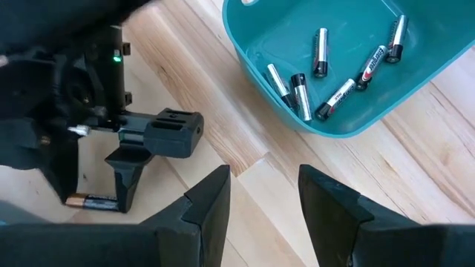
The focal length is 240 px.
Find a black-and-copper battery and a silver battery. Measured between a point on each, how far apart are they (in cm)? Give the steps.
Black-and-copper battery: at (399, 27), depth ≈ 24.9 cm
Silver battery: at (283, 90), depth ≈ 24.4 cm
Offset in the image plane ≈ 14.2 cm
Depth offset = 24.9 - 24.4 = 0.5 cm
Straight-line distance = √(offset in the image plane² + depth offset²) = √(14.2² + 0.5²) = 14.2 cm
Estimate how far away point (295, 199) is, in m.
0.239
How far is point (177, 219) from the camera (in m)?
0.060
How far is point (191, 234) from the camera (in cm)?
5.4
